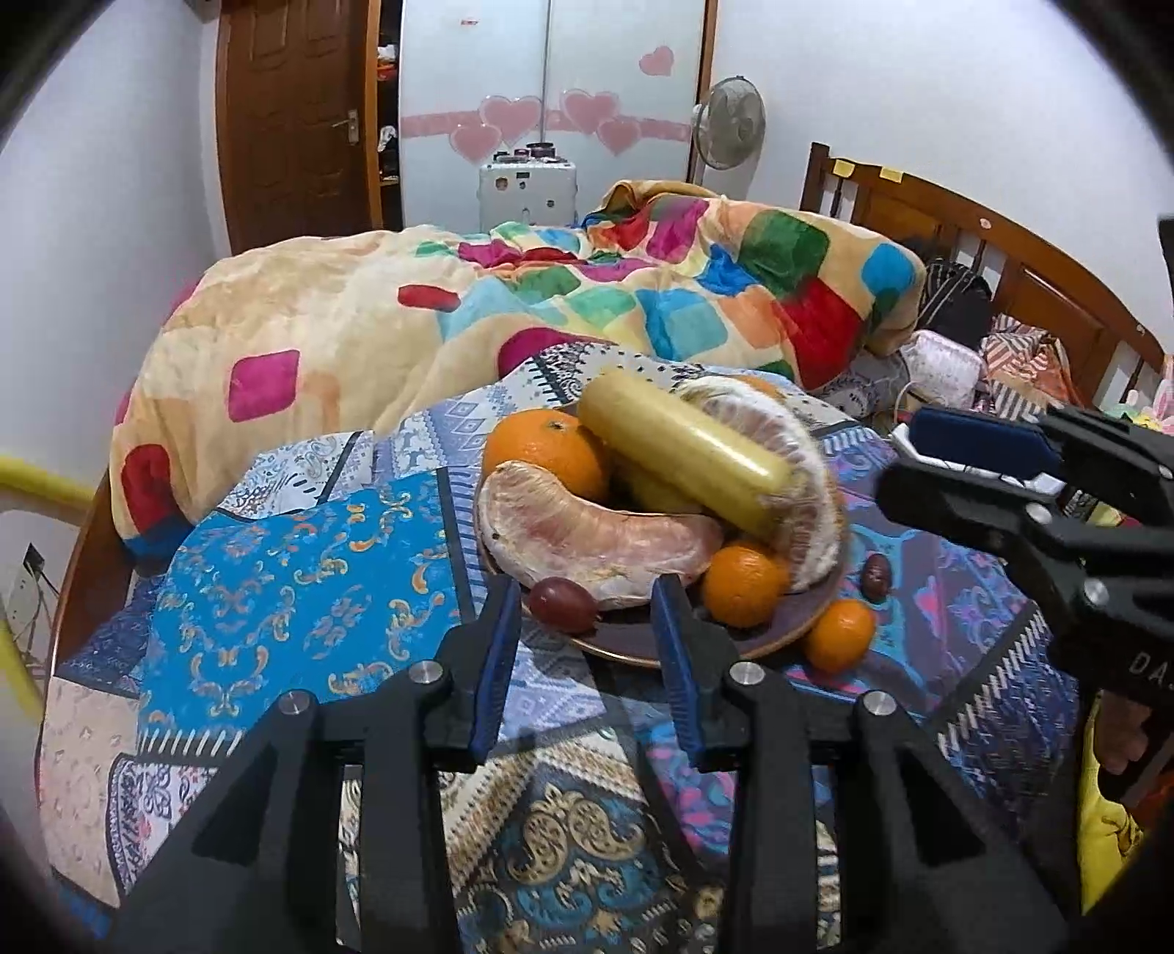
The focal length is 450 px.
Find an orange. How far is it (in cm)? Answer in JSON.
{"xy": [548, 439], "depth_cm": 20.4}
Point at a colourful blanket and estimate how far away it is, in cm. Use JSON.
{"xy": [295, 339], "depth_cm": 42.3}
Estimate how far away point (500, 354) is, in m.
0.41
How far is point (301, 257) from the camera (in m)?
0.56
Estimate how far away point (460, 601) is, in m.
0.20
